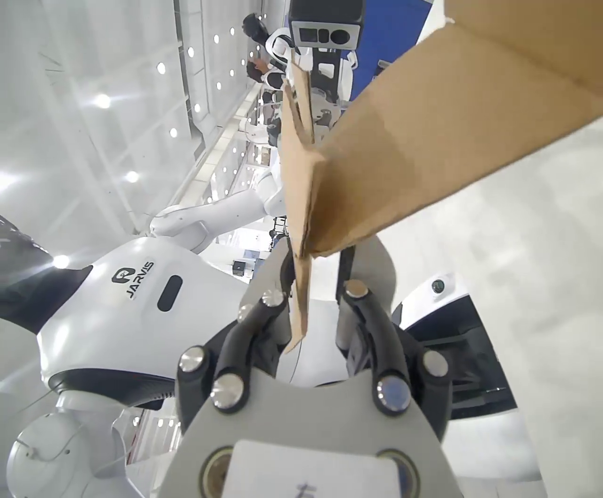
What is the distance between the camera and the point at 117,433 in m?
0.322

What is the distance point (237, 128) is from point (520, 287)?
689.1 cm

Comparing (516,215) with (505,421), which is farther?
(505,421)

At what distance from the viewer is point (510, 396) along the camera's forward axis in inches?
21.76

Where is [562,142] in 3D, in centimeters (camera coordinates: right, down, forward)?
(25.4, -9.4, 21.5)

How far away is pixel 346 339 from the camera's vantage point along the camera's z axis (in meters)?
0.087

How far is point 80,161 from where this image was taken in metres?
2.934

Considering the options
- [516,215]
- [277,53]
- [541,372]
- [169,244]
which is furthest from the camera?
[277,53]

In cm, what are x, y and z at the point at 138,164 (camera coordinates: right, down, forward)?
(-318.8, -131.6, 395.7)

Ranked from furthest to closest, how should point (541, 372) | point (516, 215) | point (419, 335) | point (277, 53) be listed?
1. point (277, 53)
2. point (419, 335)
3. point (516, 215)
4. point (541, 372)

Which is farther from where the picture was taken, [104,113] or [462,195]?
[104,113]

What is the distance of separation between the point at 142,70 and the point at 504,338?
548.9 centimetres

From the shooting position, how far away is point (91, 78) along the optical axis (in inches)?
111.04

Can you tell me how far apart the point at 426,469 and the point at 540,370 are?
0.261 metres

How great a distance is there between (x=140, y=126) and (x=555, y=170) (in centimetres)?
526.1

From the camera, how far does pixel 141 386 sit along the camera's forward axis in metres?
0.326

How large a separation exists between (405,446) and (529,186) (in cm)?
31.1

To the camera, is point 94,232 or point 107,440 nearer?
point 107,440

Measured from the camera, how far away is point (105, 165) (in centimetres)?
332.6

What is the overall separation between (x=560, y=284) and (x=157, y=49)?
581.8cm

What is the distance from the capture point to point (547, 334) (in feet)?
0.663

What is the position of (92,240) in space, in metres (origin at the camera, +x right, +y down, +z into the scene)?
(-3.488, 0.083, 3.305)

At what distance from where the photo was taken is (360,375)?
0.064 m
